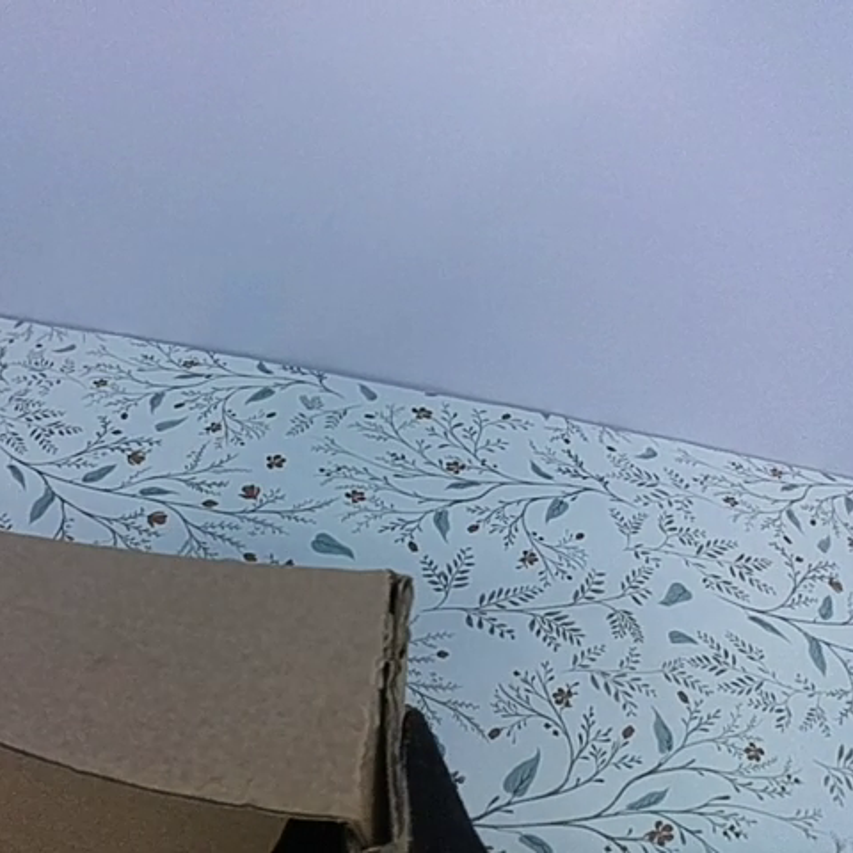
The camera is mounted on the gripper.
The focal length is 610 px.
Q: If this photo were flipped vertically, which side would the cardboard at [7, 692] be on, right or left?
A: left
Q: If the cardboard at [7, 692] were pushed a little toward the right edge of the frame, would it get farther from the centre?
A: no
